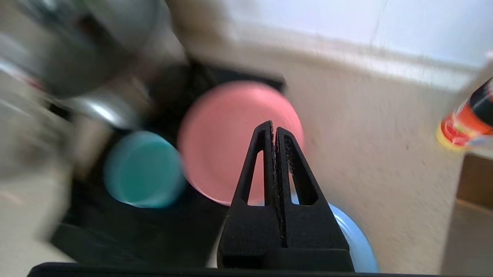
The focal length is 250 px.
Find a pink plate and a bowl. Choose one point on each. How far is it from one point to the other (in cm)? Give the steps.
Pink plate: at (215, 146), depth ≈ 41.7 cm
Bowl: at (143, 169), depth ≈ 42.3 cm
Offset in the image plane ≈ 13.0 cm
Depth offset = 42.3 - 41.7 = 0.6 cm
Straight-line distance = √(offset in the image plane² + depth offset²) = √(13.0² + 0.6²) = 13.0 cm
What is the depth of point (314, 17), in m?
0.409
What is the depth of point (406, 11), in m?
0.339
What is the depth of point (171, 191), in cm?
40.3
